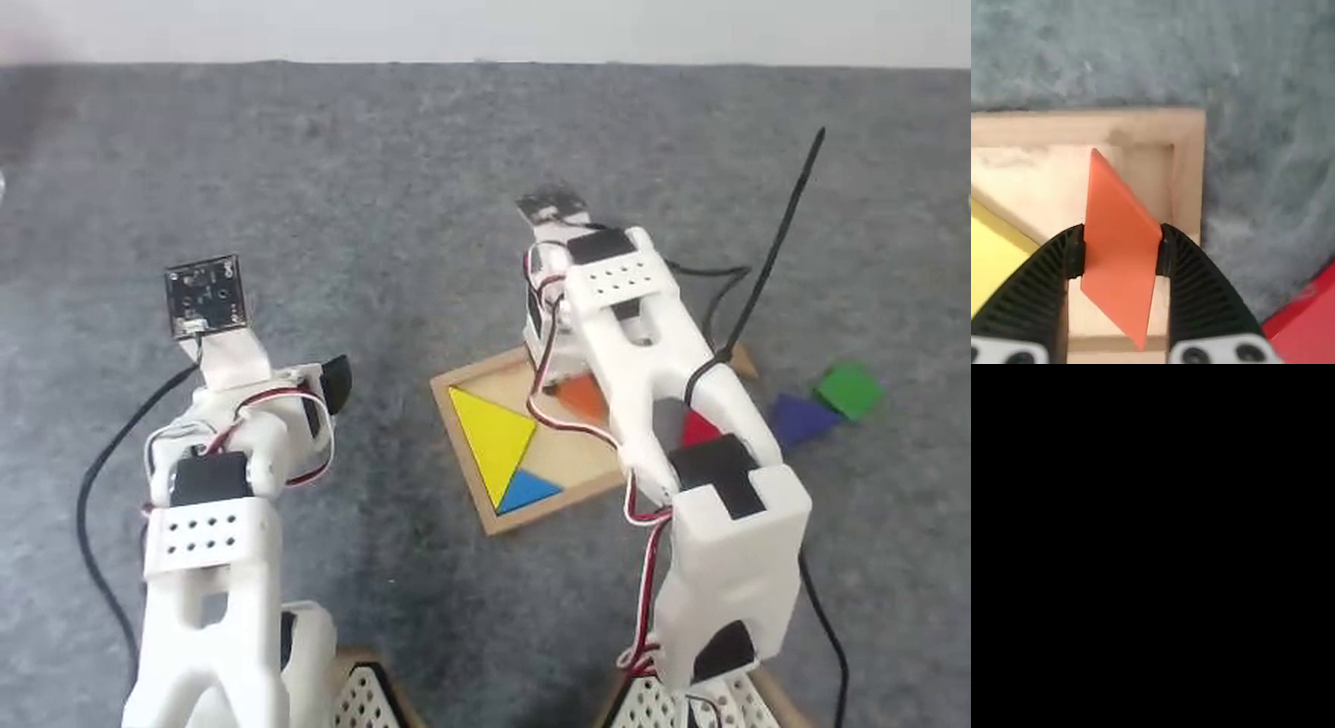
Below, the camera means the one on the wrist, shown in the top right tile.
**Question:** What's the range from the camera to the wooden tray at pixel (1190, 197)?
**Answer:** Looks like 125 millimetres.

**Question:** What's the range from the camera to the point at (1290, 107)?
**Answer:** Looks like 120 millimetres.

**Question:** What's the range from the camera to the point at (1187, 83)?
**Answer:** Looks like 116 millimetres.

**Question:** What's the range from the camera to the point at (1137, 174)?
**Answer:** Looks like 128 millimetres.

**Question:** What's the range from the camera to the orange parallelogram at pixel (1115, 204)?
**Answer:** Looks like 112 millimetres.

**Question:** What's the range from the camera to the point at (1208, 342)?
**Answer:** Looks like 77 millimetres.

